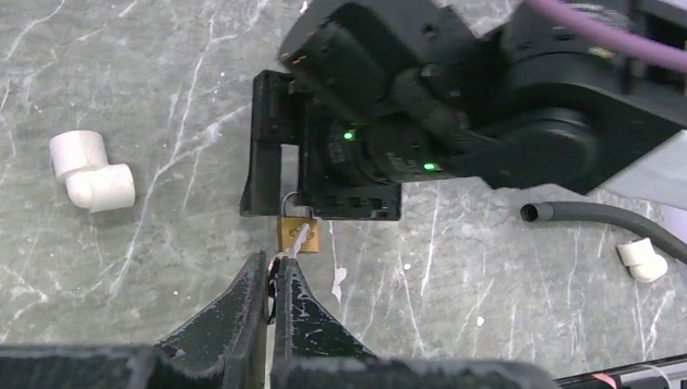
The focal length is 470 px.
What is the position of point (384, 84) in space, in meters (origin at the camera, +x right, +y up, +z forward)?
(0.019, 0.052, 0.227)

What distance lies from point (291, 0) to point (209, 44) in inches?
4.69

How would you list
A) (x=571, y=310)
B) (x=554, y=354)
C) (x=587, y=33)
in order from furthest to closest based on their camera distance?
(x=571, y=310) > (x=554, y=354) > (x=587, y=33)

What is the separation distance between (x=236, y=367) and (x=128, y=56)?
0.403 metres

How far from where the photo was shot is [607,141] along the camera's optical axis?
198mm

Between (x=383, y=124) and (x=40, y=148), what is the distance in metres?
0.265

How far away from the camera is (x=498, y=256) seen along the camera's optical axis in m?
0.560

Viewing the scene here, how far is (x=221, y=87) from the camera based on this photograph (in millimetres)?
437

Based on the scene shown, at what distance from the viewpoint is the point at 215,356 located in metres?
0.071

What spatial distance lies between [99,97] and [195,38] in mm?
111

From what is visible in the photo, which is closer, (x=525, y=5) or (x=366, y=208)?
(x=525, y=5)

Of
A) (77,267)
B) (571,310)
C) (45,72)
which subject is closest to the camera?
(77,267)

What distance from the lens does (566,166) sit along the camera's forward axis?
0.201 metres

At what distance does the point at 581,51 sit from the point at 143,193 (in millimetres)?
316

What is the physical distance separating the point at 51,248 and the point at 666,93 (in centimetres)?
37.0

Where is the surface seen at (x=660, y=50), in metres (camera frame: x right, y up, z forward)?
(0.117, 0.053, 0.188)

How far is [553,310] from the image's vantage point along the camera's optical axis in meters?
0.580

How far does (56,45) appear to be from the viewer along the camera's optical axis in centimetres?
36.9

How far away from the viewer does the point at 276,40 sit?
487 millimetres

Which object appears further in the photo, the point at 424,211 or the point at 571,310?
the point at 571,310

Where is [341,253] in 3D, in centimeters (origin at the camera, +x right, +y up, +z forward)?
(-0.3, -5.7, 45.2)

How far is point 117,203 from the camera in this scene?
0.334m

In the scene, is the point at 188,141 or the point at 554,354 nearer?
the point at 188,141
